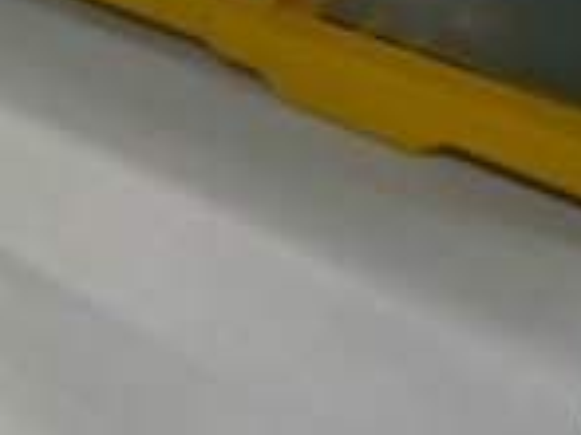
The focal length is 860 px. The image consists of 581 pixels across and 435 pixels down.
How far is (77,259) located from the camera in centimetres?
22.8

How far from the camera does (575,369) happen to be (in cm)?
21.6

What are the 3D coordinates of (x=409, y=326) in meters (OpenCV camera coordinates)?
(0.029, 0.027, 0.221)

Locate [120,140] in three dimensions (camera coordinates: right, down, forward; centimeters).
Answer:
(-5.3, -2.4, 26.6)

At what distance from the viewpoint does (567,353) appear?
219 millimetres

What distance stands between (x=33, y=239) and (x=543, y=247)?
5.46 inches

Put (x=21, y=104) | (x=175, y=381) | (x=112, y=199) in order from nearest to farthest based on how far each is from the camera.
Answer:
(x=175, y=381), (x=112, y=199), (x=21, y=104)

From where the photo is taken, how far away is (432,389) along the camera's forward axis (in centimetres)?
20.8

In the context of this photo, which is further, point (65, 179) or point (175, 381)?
point (65, 179)

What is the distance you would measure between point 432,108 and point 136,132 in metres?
0.089

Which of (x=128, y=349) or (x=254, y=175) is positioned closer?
(x=128, y=349)

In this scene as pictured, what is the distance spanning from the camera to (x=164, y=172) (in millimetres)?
257

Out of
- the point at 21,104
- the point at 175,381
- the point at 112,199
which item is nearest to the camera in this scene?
the point at 175,381

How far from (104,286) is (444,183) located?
10.4 centimetres

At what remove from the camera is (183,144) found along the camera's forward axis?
0.877 feet

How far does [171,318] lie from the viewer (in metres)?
0.216

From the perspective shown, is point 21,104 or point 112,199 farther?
point 21,104

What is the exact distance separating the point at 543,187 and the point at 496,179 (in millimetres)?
13

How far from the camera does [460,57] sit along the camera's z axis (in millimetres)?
262

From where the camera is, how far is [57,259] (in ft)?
0.748

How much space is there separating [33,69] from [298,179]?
10.4 cm

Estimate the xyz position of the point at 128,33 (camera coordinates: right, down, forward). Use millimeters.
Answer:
(-59, -66, 311)

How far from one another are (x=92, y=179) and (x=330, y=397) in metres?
0.099
